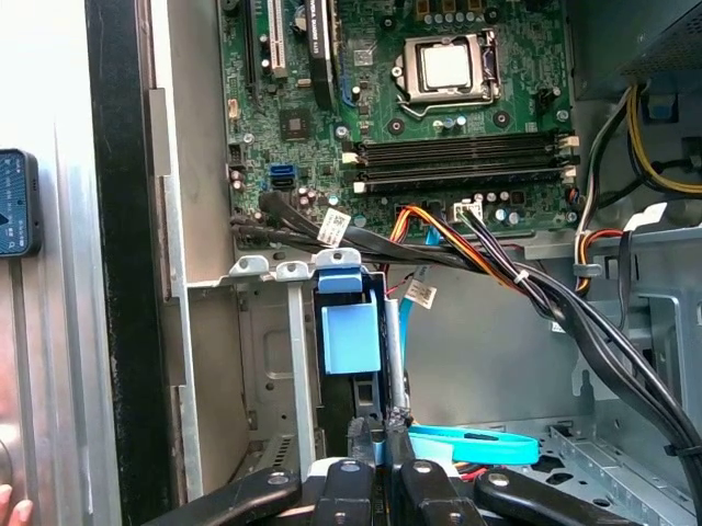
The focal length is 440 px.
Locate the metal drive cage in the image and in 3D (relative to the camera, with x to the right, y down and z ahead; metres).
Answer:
(269,362), at (-0.060, 0.069, 0.319)

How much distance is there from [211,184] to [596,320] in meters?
0.234

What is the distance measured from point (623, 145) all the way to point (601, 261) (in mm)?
98

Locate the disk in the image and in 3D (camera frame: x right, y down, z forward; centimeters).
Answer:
[351,334], at (0.0, 2.5, 16.5)

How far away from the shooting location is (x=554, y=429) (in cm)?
30.8

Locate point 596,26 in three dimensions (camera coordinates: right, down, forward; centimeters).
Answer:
(16.2, -16.0, 28.4)

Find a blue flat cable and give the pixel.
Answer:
[471, 446]

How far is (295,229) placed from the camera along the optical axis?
0.824ft

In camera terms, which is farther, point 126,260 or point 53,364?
point 53,364

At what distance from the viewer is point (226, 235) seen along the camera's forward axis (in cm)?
29.2

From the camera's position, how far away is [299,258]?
0.314m

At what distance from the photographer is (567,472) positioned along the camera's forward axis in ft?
0.852

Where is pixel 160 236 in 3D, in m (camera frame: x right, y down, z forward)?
(-0.067, -0.011, 0.153)

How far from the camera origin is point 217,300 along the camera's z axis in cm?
27.2

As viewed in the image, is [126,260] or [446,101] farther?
[446,101]

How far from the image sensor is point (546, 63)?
0.306 m

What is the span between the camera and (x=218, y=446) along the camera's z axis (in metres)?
0.237

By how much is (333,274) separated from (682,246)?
6.90 inches

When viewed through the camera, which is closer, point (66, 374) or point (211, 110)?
point (211, 110)

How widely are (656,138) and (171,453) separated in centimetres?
36.8
